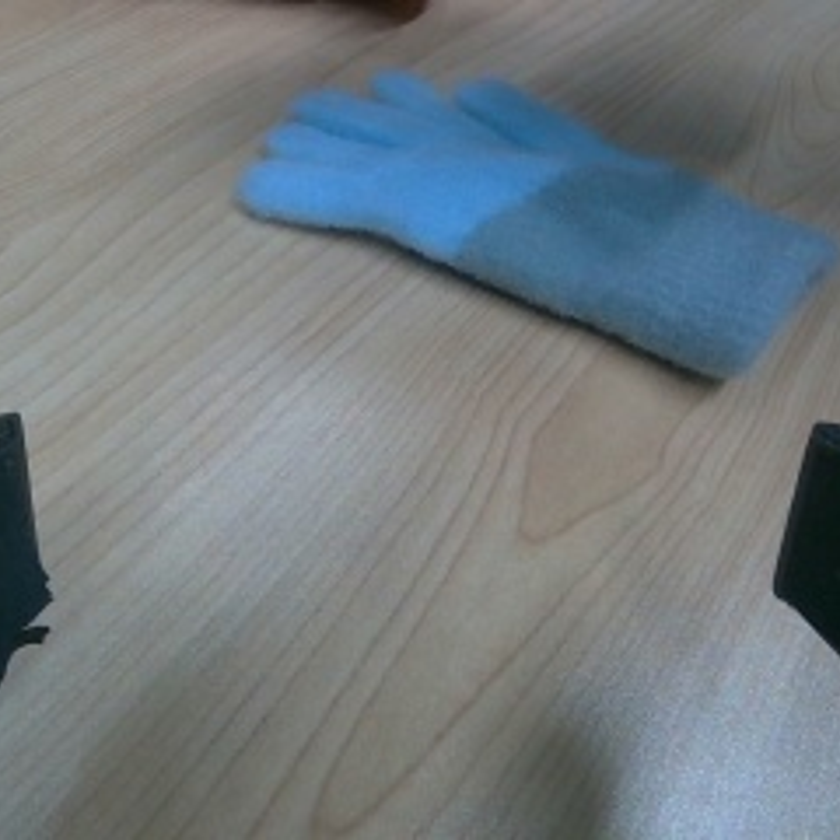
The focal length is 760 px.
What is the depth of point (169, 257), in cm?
17.1
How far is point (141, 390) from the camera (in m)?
0.15
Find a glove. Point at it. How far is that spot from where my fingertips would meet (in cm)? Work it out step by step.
Where the fingertips would meet: pixel (405, 464), depth ≈ 11.2 cm
Glove: pixel (467, 176), depth ≈ 17.5 cm
Ahead = object depth - fingertip depth = 17.5 - 11.2 = 6.3 cm
Right of the fingertips ≈ 2.1 cm
Down from the fingertips ≈ -6.3 cm
Straight-line distance = sqrt(ahead^2 + right^2 + down^2) = sqrt(6.3^2 + 2.1^2 + (-6.3)^2) = 9.2 cm
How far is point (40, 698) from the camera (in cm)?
10.8
